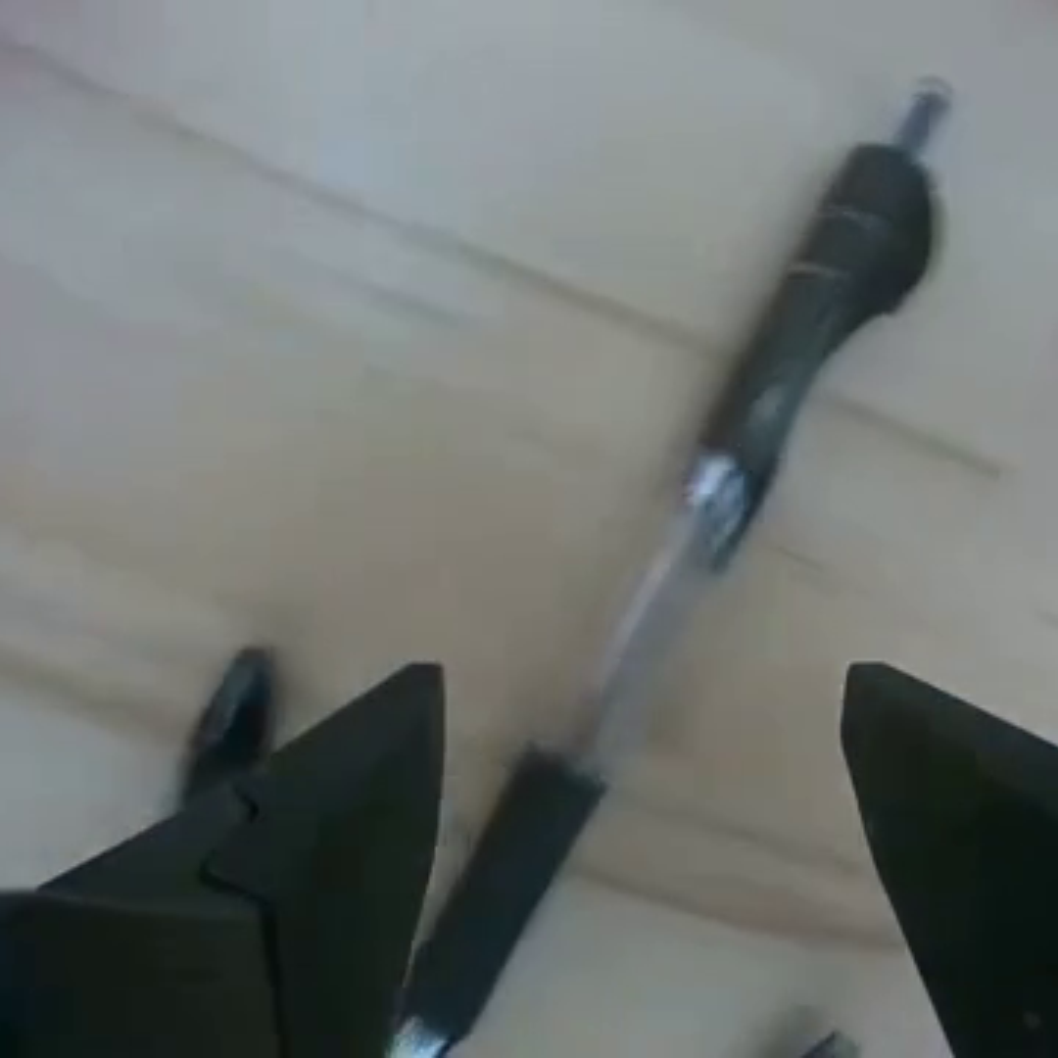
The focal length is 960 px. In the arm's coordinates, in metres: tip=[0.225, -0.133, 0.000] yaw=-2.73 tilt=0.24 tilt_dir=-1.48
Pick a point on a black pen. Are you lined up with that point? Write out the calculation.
Black pen: pixel (715, 530)
Spot straight below the gripper: (630, 658)
Gap right in the image ≈ 0.010 m
Gap up in the image ≈ 0.018 m
Image right, in the arm's axes = (cos(yaw), sin(yaw)) = (cos(-2.73), sin(-2.73)) = (-0.916, -0.400)
Image up, in the arm's axes = (-sin(yaw), cos(yaw)) = (0.400, -0.916)
Move = gap right * image right + gap up * image up = 0.010 * (-0.916, -0.400) + 0.018 * (0.400, -0.916) = (-0.002, -0.020) m
Goal = tip + move = (0.225, -0.133) + (-0.002, -0.020) = (0.223, -0.153) m
Distance to move = sqrt((-0.002)^2 + (-0.020)^2) = 0.02010 m
Lined up (within 0.02 m)? 0.02010 >= 0.02, so no
